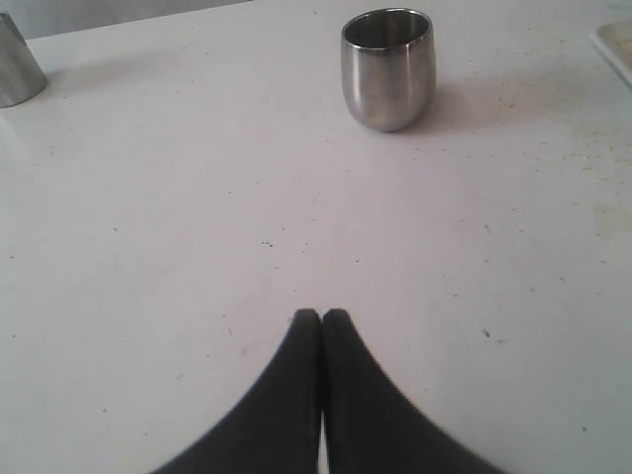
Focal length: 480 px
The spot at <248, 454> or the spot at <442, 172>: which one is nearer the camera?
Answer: The spot at <248, 454>.
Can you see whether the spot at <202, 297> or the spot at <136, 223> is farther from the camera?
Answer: The spot at <136, 223>.
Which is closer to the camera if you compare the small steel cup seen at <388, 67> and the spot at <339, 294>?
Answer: The spot at <339, 294>.
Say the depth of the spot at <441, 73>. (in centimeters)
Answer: Around 52.9 cm.
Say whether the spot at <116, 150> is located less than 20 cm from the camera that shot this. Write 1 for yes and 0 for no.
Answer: 0
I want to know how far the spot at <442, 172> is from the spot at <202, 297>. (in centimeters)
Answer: Around 21.6 cm.
